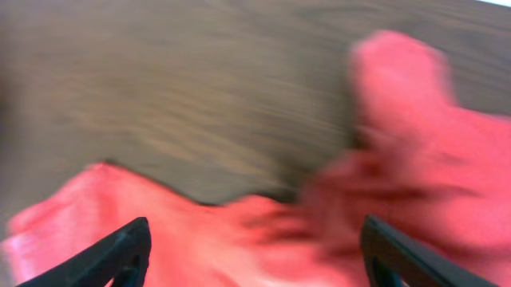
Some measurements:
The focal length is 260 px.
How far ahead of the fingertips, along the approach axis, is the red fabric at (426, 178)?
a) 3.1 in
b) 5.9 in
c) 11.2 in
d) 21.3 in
b
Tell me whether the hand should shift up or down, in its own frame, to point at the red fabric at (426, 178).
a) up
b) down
b
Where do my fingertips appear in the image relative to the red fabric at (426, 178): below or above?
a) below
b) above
a
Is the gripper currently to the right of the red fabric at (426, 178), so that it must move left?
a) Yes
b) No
b
